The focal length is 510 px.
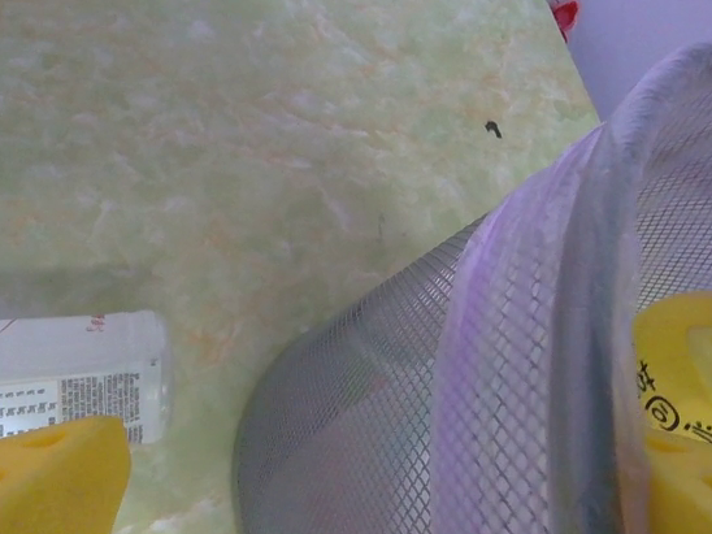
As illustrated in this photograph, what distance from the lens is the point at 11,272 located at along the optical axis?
28.5cm

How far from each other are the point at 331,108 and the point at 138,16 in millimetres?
162

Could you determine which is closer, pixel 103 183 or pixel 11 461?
pixel 11 461

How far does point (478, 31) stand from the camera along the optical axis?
1.815ft

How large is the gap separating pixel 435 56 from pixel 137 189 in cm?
32.8

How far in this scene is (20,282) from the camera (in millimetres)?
286

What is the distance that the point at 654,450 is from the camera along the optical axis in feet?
0.260

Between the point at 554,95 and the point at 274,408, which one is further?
the point at 554,95

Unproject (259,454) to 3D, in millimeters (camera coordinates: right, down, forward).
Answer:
(-53, 103, 282)

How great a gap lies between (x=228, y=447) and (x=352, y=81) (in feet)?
1.032

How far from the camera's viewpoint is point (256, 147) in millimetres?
383

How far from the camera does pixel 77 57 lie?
337mm

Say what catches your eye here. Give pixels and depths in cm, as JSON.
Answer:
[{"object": "white-labelled bottle", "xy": [47, 382], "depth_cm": 22.6}]

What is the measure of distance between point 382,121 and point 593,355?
39.7cm

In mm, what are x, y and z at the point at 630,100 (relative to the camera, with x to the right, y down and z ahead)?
(59, -35, 108)

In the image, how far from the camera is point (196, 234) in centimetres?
34.3

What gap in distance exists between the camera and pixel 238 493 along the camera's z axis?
0.995 feet

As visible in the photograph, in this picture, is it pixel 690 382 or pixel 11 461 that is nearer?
pixel 11 461
